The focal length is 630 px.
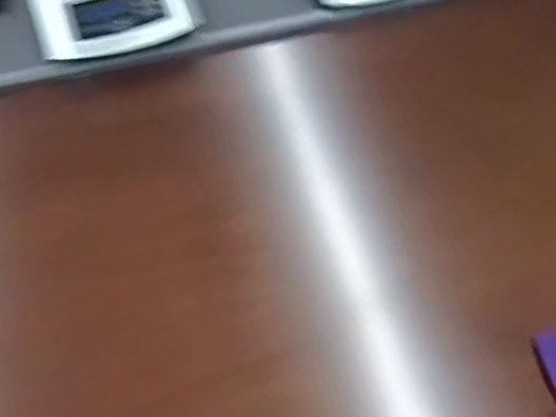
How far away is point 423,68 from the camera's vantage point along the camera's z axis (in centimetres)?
116.5

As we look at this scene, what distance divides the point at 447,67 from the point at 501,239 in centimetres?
35.6

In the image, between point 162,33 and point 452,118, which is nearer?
point 162,33

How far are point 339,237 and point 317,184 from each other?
0.25 metres

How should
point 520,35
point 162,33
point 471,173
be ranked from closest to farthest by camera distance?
point 162,33, point 520,35, point 471,173

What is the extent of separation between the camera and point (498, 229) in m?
1.23

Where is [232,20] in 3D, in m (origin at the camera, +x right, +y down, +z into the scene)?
(-0.073, -0.299, 0.998)

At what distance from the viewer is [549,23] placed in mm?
925

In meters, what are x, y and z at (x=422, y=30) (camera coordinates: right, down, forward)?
(0.257, -0.317, 1.118)

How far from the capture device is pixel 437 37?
1105 mm

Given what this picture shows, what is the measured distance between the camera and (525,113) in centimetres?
105.4

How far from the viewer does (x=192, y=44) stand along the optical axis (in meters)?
0.83

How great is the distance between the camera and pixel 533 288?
4.055 feet

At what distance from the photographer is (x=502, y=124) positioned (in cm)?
110.4

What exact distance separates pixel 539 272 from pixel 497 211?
140 millimetres

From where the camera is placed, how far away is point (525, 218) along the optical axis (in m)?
1.18

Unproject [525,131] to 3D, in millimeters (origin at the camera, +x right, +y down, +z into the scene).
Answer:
(420, -132, 1074)

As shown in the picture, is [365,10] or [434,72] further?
[434,72]

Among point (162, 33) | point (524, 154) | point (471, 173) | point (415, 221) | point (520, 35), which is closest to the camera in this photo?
point (162, 33)

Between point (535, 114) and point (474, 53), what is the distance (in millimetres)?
143

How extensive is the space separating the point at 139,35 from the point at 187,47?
73mm

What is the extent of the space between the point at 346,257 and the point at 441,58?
1720 millimetres
